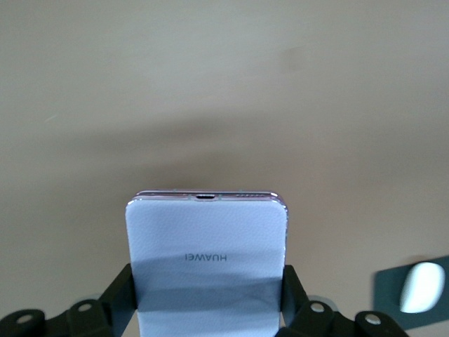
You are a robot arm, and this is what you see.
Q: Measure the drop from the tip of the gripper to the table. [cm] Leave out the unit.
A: 23.5
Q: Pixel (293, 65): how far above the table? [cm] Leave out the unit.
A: 0.0
